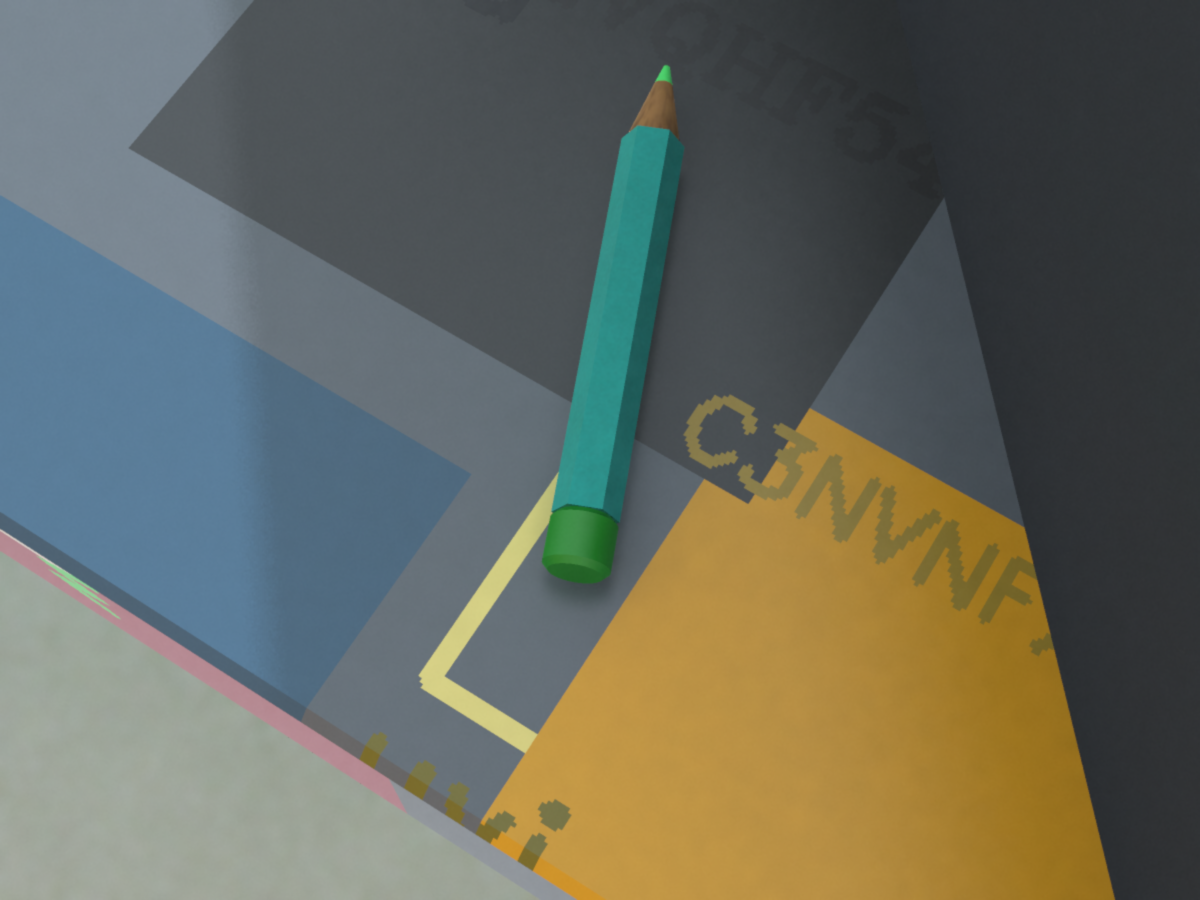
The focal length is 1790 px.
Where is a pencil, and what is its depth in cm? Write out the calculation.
Position in the image: (616, 345)
Edges: (588, 318), (652, 329)
Apparent span = sqrt((652 - 588)^2 + (329 - 318)^2) = 65 px
Actual span ≈ 1.0 cm
Distance = focal length * actual span / apparent span = 1790 * 1.0 / 65 = 27.5 cm
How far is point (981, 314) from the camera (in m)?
0.284
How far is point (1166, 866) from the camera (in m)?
0.230
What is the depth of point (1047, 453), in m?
0.258
